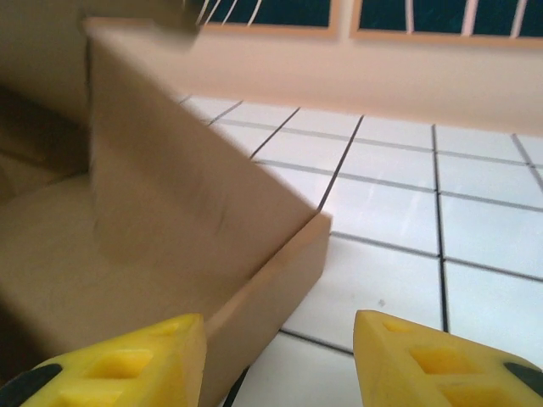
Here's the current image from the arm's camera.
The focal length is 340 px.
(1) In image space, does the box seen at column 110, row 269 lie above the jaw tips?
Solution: Yes.
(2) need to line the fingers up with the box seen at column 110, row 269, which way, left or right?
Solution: Left, as far as I can tell.
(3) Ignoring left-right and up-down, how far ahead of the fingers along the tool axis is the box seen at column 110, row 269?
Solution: 4.3 inches or so.
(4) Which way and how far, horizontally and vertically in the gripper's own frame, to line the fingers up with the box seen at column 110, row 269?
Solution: Go 4.3 inches left and 2.5 inches down.
